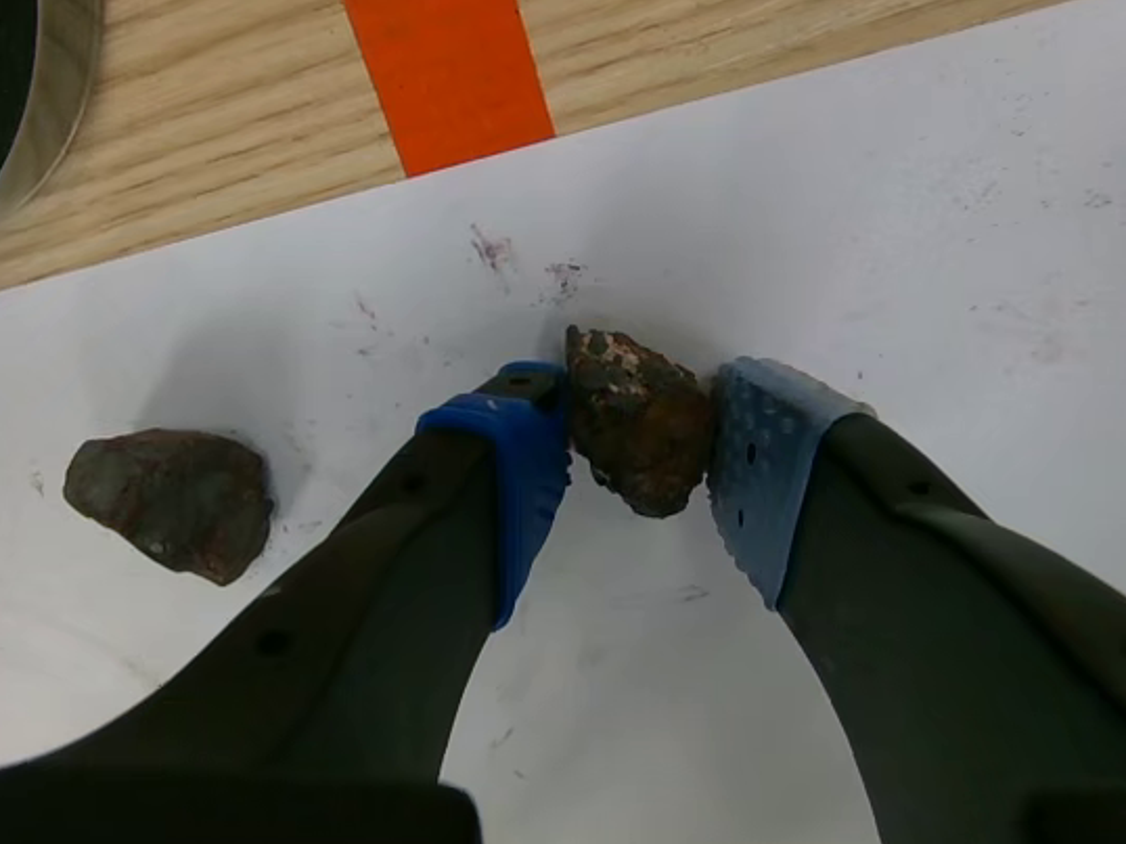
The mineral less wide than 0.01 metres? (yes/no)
No

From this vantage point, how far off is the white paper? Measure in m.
0.103

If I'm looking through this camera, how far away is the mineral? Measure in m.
0.107

